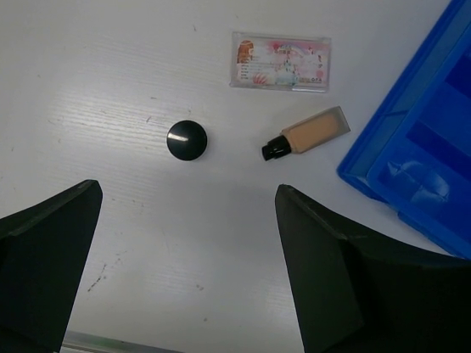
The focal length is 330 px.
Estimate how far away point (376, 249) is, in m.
0.076
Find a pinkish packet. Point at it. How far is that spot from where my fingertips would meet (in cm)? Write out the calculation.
Where the fingertips would meet: at (185, 189), depth ≈ 14.9 cm
Pinkish packet: at (266, 62), depth ≈ 39.5 cm
Ahead = object depth - fingertip depth = 39.5 - 14.9 = 24.6 cm
Right of the fingertips ≈ 8.5 cm
Down from the fingertips ≈ -12.4 cm
Total distance = √(ahead² + right² + down²) = √(24.6² + 8.5² + (-12.4)²) = 28.8 cm
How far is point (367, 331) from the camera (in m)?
0.072
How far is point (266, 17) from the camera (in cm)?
39.6
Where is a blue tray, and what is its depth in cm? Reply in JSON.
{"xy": [409, 159], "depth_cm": 39.5}
